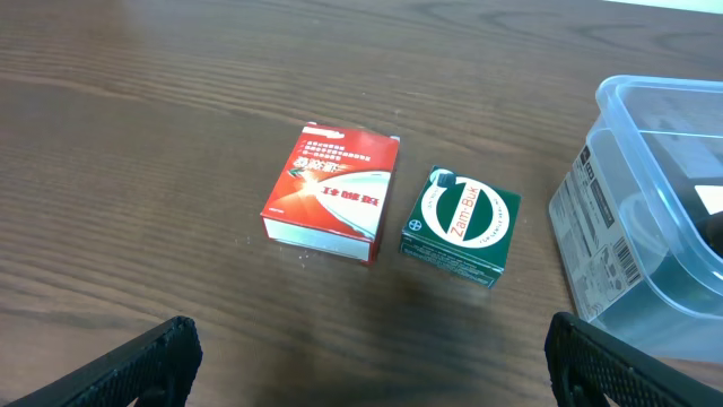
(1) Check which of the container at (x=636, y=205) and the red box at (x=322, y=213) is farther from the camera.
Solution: The red box.
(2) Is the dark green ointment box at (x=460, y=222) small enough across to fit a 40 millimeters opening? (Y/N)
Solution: N.
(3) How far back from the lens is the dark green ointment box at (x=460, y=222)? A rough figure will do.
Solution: 23 centimeters.
